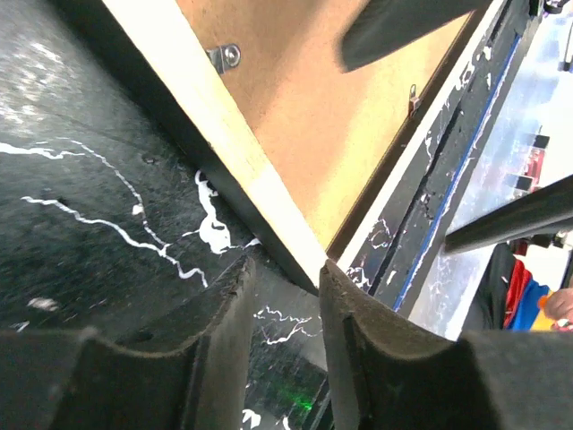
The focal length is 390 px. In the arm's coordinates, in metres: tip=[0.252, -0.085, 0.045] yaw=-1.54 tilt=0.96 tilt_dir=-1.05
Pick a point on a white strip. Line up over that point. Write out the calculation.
White strip: at (455, 76)
Going straight down, the gripper lands at: (234, 241)
Offset right in the image ≈ 0.187 m
Offset up in the image ≈ 0.051 m
Image right, in the arm's axes = (cos(yaw), sin(yaw)) = (cos(-1.54), sin(-1.54)) = (0.031, -1.000)
Image up, in the arm's axes = (-sin(yaw), cos(yaw)) = (1.000, 0.031)
Move = offset right × image right + offset up × image up = 0.187 × (0.031, -1.000) + 0.051 × (1.000, 0.031) = (0.057, -0.185) m
Goal = tip + move = (0.252, -0.085) + (0.057, -0.185) = (0.309, -0.270) m
Distance to move = √(0.057² + (-0.185)²) = 0.194 m
Lined up already (within 0.02 m)? 0.194 ≥ 0.02, so no
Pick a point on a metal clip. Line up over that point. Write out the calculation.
Metal clip: at (226, 54)
Going straight down, the gripper lands at: (234, 241)
Offset right in the image ≈ -0.008 m
Offset up in the image ≈ 0.075 m
Image right, in the arm's axes = (cos(yaw), sin(yaw)) = (cos(-1.54), sin(-1.54)) = (0.031, -1.000)
Image up, in the arm's axes = (-sin(yaw), cos(yaw)) = (1.000, 0.031)
Move = offset right × image right + offset up × image up = -0.008 × (0.031, -1.000) + 0.075 × (1.000, 0.031) = (0.075, 0.010) m
Goal = tip + move = (0.252, -0.085) + (0.075, 0.010) = (0.327, -0.075) m
Distance to move = √(0.075² + 0.010²) = 0.076 m
Lined up already (within 0.02 m)? 0.076 ≥ 0.02, so no
